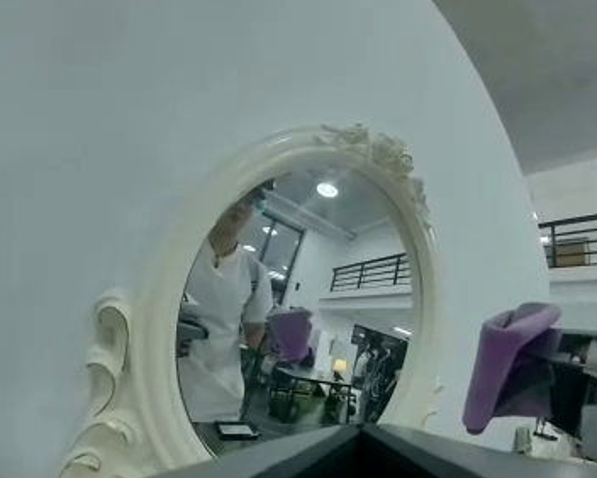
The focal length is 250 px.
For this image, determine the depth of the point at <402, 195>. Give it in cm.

51.3 centimetres

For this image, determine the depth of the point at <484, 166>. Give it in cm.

81.4 centimetres

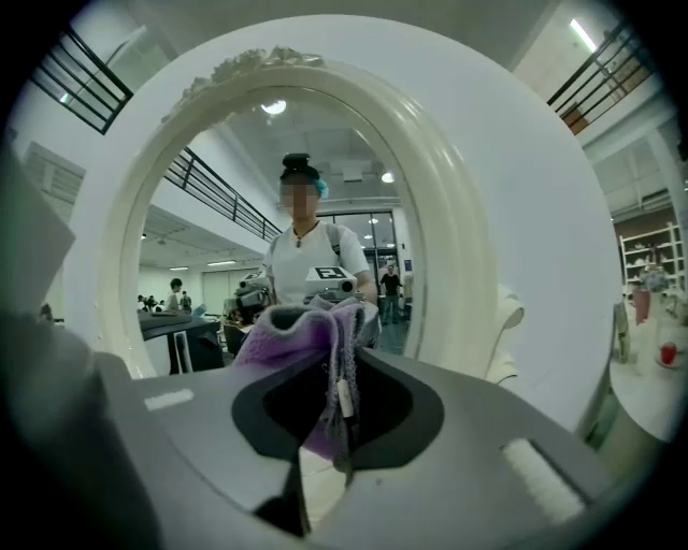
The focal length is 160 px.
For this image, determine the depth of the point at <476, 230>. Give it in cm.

10.9 centimetres

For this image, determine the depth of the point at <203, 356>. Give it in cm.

69.2 centimetres

